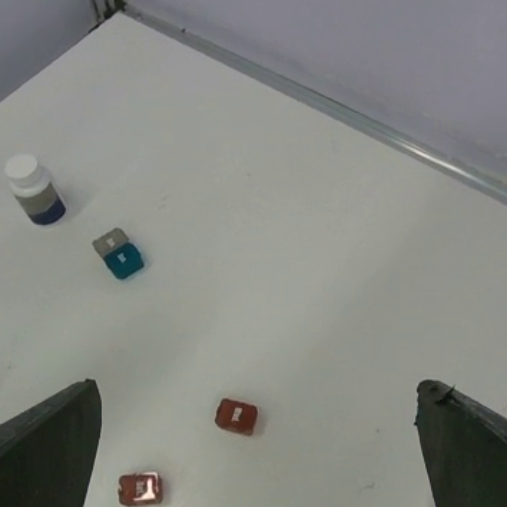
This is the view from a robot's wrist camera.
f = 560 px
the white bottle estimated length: 3.3 inches
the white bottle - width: 1.9 inches
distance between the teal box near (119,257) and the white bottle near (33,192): 5.0 inches
